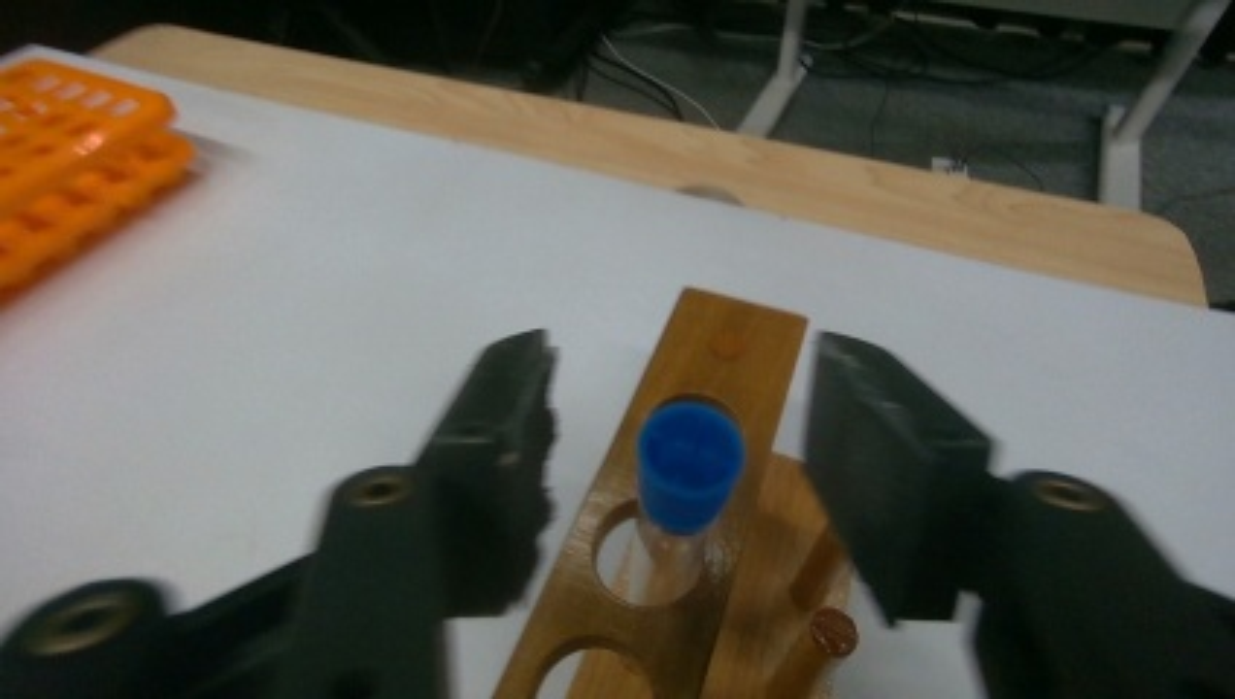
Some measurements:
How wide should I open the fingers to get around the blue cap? 1.5 cm
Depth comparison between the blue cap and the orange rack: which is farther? the orange rack
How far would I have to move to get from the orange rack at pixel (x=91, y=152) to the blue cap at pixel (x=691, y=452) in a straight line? 36.6 cm
